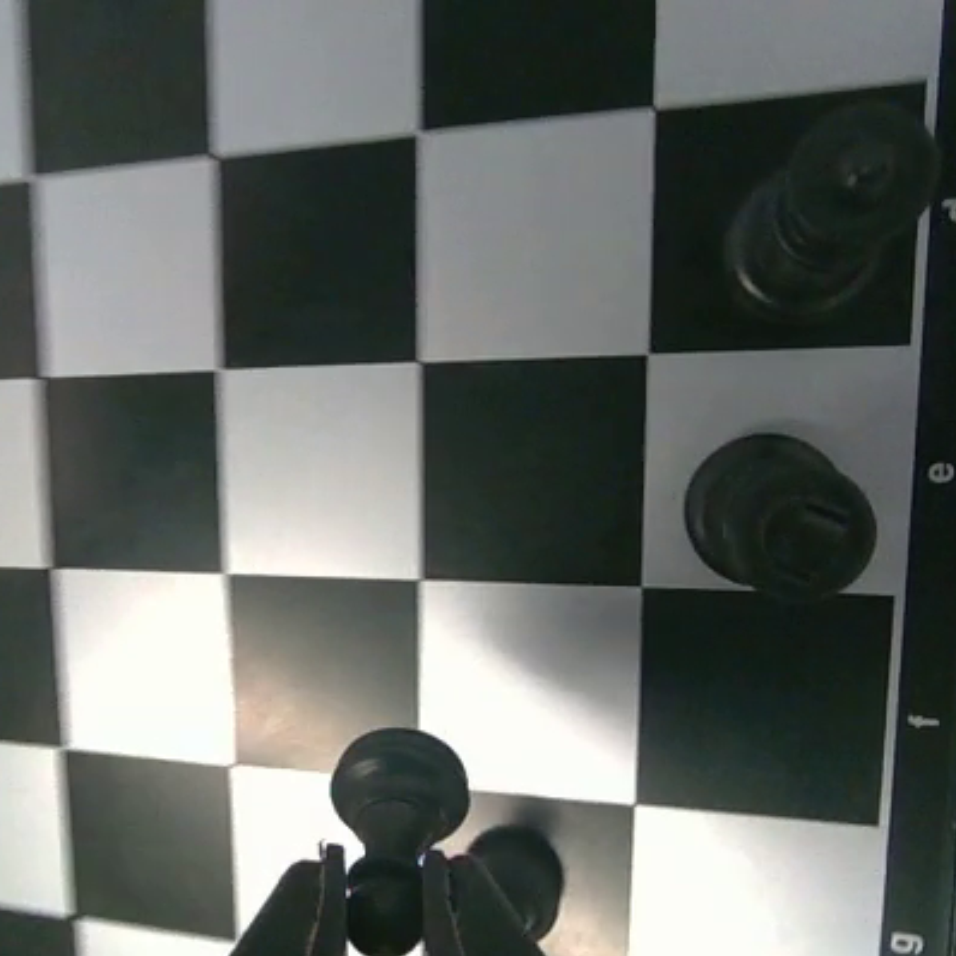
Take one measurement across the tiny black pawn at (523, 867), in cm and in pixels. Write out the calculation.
True span ≈ 1.5 cm
Edge pixels: (495, 828), (556, 914)
Apparent span = √((556 - 495)² + (914 - 828)²) = 105 px
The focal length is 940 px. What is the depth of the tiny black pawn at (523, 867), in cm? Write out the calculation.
Depth = focal length · true span / apparent span = 940 · 1.5 / 105 = 13.4 cm
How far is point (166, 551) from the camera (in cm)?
15.1
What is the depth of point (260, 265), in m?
0.140
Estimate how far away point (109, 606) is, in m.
0.156
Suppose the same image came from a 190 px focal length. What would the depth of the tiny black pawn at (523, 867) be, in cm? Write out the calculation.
Depth = focal length · true span / apparent span = 190 · 1.5 / 105 = 2.7 cm
